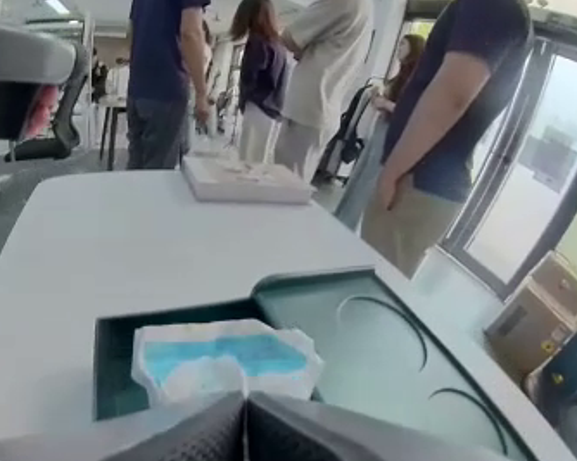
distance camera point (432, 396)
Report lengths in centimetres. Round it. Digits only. 16
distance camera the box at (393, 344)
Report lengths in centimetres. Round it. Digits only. 19
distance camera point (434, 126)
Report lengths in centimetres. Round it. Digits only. 54
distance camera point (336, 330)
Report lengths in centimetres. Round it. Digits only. 18
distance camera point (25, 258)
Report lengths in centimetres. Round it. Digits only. 22
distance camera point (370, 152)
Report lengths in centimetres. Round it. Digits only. 193
